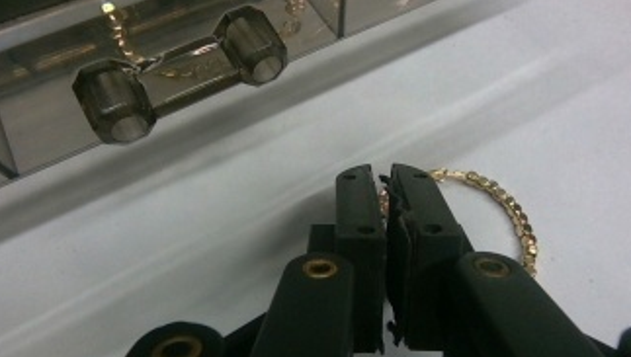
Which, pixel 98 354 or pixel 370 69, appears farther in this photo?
pixel 370 69

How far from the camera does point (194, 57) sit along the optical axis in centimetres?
7.7

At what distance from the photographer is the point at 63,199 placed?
12.2 centimetres

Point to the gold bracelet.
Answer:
(501, 211)

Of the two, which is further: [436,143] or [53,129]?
[436,143]

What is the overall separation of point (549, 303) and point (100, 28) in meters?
0.080

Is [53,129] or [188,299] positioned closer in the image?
[53,129]

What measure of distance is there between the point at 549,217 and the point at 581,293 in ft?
0.071

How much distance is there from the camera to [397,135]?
0.129m

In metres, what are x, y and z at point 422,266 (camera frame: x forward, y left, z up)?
(0.074, -0.019, -0.016)

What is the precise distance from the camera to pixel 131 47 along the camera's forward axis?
72 millimetres

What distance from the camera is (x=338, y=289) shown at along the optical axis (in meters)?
0.065

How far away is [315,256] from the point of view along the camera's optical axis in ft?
0.241

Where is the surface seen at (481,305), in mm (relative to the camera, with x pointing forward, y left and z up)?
(61, -25, -19)

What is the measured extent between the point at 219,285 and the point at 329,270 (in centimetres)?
4.8

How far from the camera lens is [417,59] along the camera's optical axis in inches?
5.61

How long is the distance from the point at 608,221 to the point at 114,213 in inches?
5.41

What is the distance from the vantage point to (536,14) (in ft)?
0.497
